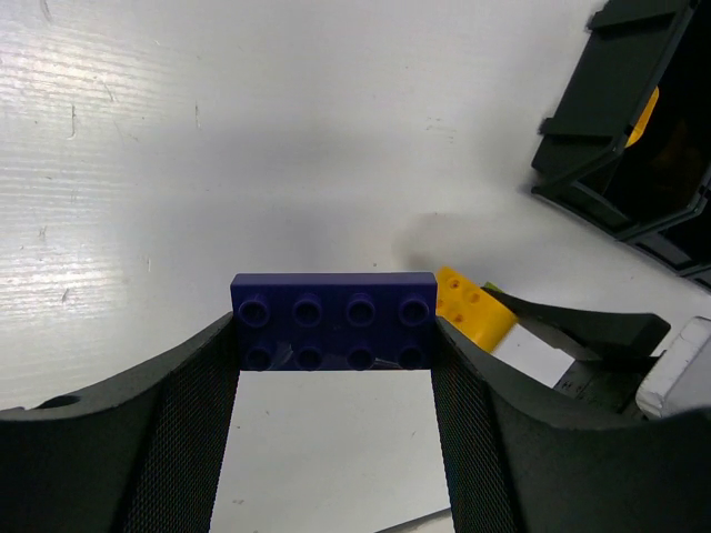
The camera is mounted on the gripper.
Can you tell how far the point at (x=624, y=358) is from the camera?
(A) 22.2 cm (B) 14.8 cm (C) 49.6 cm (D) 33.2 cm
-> (A)
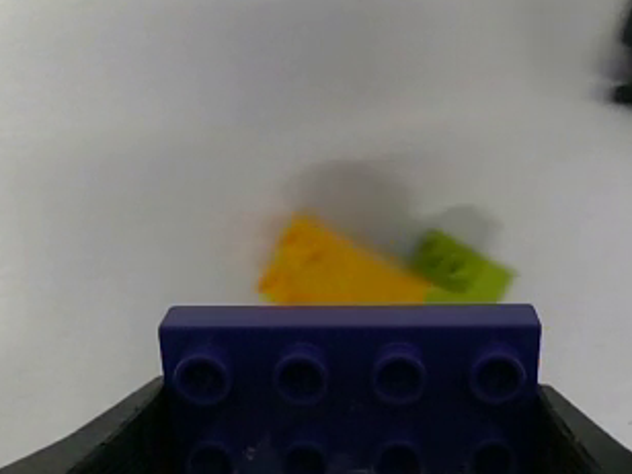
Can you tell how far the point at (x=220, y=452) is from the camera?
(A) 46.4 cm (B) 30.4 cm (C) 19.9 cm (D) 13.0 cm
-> (D)
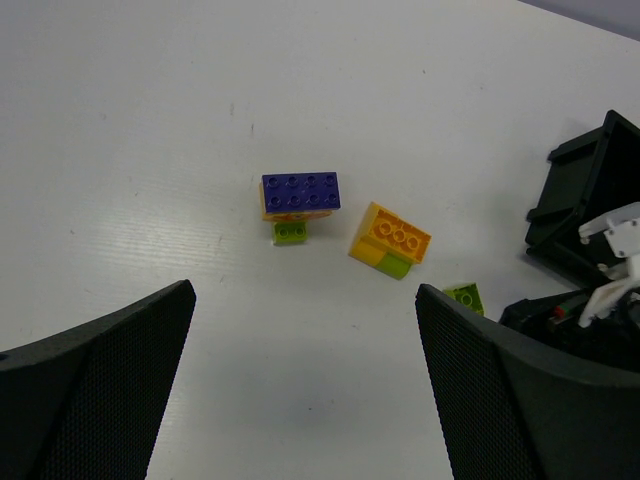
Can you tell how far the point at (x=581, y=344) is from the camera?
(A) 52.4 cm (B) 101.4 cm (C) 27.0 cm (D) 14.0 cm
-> (C)
